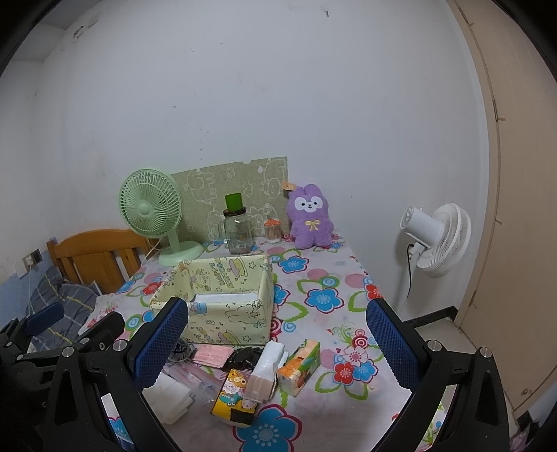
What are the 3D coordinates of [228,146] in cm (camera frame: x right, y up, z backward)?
(-16.9, 32.4, -69.3)

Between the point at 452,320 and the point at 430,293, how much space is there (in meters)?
0.388

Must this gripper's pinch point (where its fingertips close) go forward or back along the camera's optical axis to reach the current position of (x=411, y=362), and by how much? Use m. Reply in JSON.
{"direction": "back", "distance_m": 0.068}

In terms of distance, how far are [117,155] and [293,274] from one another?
85.1 cm

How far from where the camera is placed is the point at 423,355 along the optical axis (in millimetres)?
59

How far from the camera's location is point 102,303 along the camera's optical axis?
62.2cm

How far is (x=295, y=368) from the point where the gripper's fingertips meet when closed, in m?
0.158

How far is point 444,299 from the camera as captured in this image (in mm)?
989

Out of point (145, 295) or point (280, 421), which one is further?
point (145, 295)

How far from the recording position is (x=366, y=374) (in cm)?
24.5

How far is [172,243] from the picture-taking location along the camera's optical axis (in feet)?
2.248

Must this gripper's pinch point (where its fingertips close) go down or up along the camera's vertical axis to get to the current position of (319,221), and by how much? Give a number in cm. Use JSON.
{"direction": "up", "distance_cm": 8.8}

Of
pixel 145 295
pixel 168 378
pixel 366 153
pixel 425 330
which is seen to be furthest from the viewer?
pixel 425 330

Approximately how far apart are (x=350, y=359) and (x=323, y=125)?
0.703 meters

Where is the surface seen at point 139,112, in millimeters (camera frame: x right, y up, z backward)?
(-542, 498, -612)

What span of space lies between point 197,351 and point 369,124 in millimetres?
853

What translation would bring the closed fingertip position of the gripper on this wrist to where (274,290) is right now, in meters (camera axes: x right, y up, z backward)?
(-0.006, -0.083, -0.350)

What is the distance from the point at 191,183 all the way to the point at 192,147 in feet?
0.448

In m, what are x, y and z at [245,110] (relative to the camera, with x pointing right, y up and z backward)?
(-0.109, 0.443, -0.645)

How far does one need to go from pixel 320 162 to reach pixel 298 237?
0.288m

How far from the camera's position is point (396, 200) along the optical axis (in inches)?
30.09

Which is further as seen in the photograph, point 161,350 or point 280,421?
point 280,421

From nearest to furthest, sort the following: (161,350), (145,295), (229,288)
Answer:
(161,350) → (229,288) → (145,295)

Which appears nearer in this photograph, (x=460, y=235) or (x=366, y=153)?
(x=460, y=235)

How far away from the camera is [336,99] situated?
0.628m

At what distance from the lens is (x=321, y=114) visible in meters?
0.652

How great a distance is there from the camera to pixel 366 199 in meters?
0.764
